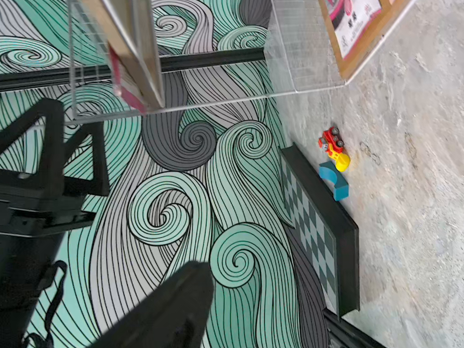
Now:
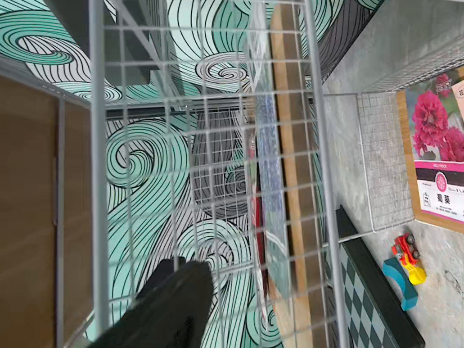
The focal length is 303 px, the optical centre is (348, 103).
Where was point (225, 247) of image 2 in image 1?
[183, 196]
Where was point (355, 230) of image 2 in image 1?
[303, 156]
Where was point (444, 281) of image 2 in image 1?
[361, 153]
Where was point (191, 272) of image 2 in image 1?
on the gripper
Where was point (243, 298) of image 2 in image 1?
[205, 243]
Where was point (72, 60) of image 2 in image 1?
out of view
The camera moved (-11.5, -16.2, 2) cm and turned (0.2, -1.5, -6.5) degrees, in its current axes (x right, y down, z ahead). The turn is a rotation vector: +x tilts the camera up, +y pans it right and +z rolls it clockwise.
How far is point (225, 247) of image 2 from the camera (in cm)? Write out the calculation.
Same point in image 1: (183, 196)
Lens distortion: small, but non-square pixels can throw off triangulation
Depth ≈ 77.2 cm
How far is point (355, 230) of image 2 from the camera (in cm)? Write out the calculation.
Same point in image 1: (303, 156)
Lens distortion: small, but non-square pixels can throw off triangulation
Depth ≈ 68.7 cm
